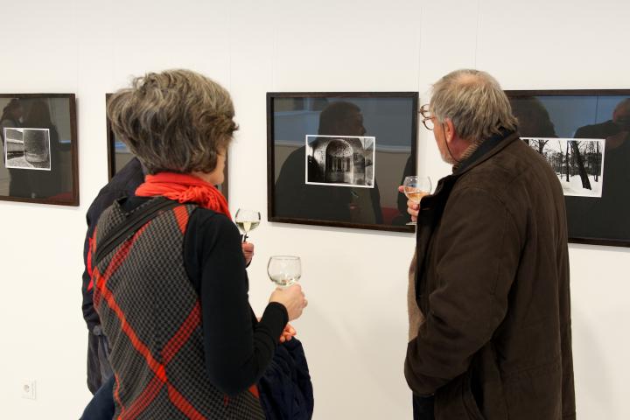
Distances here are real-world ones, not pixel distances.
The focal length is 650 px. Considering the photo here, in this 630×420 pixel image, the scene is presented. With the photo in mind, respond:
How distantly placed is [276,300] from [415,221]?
38.6 inches

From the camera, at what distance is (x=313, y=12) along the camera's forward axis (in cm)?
258

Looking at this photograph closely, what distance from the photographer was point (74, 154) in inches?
122

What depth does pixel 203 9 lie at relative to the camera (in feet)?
9.14

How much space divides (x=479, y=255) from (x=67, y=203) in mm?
2253

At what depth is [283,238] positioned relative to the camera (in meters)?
2.78

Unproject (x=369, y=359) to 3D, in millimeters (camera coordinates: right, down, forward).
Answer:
(229, 624, 2701)

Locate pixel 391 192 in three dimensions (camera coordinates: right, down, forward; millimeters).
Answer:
(299, -70, 2523)

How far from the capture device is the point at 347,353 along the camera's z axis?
274cm

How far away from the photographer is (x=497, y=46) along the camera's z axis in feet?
7.59

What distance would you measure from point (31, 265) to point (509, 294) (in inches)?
102

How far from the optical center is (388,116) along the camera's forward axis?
8.13ft

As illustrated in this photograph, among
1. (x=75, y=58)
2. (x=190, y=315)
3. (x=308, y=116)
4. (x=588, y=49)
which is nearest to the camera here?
(x=190, y=315)

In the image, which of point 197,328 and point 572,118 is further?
point 572,118

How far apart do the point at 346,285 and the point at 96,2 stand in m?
1.75

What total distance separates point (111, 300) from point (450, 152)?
101 centimetres

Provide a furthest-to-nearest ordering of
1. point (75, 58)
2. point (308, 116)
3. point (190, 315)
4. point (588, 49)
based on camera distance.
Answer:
point (75, 58)
point (308, 116)
point (588, 49)
point (190, 315)

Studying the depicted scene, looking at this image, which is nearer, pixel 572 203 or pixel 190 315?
pixel 190 315

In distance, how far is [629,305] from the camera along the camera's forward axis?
2.29 m

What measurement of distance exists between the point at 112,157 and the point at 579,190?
2037 millimetres

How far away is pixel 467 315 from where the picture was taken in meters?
1.62

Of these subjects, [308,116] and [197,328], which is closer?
[197,328]

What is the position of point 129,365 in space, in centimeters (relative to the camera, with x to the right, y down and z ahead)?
(-39, 33, 135)
